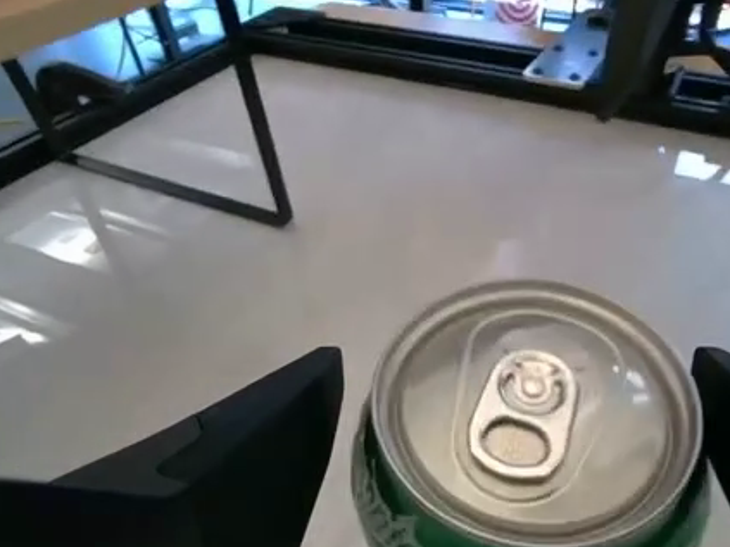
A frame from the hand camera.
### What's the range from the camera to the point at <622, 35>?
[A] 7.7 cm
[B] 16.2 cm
[B]

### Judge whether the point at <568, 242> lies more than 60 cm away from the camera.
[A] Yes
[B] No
[B]

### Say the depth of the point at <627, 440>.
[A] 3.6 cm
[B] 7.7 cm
[B]

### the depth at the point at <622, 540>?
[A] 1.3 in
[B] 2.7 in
[B]

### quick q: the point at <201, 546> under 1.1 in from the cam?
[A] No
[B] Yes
[A]

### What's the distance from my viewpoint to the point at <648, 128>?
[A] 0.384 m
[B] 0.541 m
[A]

